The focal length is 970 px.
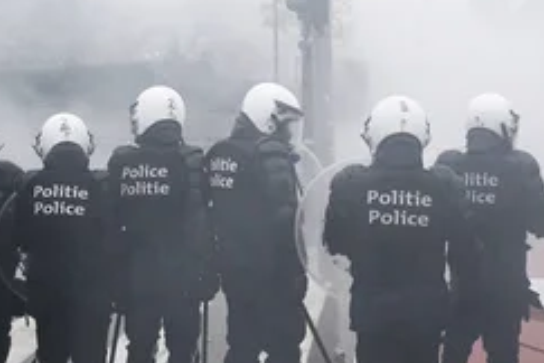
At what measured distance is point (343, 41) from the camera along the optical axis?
23.5m

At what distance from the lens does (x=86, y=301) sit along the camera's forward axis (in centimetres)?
408

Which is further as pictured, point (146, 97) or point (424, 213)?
point (146, 97)

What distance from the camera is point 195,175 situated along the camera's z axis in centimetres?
399

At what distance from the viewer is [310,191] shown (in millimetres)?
4817

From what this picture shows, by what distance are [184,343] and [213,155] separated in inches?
31.6

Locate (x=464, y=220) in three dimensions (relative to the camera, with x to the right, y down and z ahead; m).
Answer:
(0.71, 0.14, 3.53)

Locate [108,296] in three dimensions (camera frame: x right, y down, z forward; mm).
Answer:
(-685, 484, 4094)

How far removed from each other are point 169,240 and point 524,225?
4.86ft

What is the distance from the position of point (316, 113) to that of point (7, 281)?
21.1ft

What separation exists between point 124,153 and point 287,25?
16325 mm

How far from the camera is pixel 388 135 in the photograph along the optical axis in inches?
140

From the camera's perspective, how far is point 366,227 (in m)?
3.45

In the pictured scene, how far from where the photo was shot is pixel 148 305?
4051 millimetres

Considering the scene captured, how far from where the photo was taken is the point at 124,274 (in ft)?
13.4

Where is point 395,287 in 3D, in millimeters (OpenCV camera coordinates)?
(444, 383, 3466)

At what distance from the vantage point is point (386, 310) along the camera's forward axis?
3.43 metres

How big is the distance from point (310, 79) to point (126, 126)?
677 cm

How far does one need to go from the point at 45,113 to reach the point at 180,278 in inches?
486
